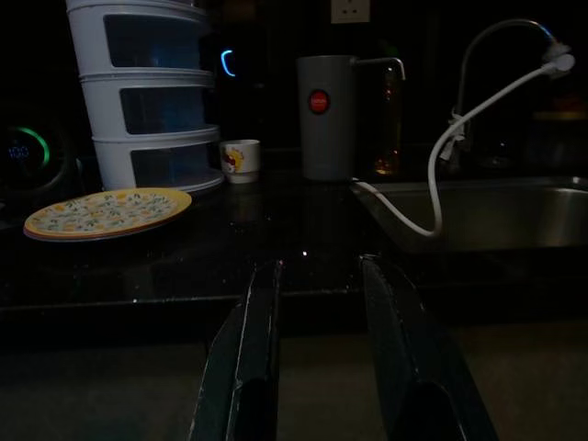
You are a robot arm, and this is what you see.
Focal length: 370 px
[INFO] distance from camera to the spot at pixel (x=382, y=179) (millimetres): 799
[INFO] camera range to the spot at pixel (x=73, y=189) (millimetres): 594
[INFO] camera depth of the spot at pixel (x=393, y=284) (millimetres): 88
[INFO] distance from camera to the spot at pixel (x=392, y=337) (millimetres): 78
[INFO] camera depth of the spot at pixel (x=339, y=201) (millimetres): 621
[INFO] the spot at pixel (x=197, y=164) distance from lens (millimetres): 816
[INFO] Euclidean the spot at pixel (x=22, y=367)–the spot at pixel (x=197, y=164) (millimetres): 521
